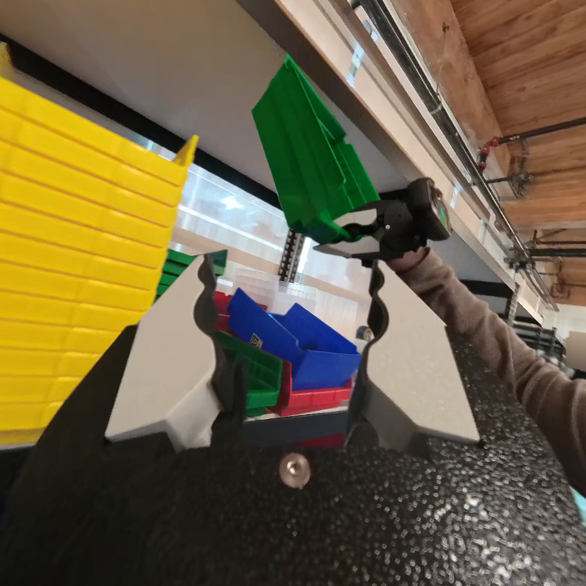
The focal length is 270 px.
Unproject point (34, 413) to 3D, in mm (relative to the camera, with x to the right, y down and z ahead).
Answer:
(-254, 118, 263)

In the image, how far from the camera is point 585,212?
2.66 m

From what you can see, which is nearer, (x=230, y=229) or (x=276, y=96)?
(x=276, y=96)

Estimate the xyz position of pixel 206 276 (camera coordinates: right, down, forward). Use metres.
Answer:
(-0.039, -0.008, 0.117)

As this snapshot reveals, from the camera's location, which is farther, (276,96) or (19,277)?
(276,96)

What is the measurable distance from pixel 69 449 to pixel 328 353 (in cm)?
46.8

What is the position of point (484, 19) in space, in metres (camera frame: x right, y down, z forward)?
(1.251, -1.794, 1.698)

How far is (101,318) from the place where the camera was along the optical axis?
0.938ft

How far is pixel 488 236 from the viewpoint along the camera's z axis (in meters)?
3.10

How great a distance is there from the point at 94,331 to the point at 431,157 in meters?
2.41

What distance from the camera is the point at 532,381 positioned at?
1.273ft

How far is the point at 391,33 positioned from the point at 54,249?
1.70 m

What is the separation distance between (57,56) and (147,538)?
3.256 ft

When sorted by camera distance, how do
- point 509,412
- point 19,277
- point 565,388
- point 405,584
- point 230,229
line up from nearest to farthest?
point 405,584 → point 509,412 → point 19,277 → point 565,388 → point 230,229

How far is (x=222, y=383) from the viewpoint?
0.07m

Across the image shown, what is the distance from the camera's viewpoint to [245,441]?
46.1 cm

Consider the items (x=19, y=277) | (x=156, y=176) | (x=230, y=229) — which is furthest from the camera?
(x=230, y=229)

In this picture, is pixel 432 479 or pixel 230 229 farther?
pixel 230 229

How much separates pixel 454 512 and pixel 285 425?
518mm

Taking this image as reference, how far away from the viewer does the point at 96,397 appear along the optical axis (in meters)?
0.07

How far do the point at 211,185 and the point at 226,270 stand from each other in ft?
1.08

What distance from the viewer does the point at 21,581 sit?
1.64 inches

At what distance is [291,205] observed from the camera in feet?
1.19
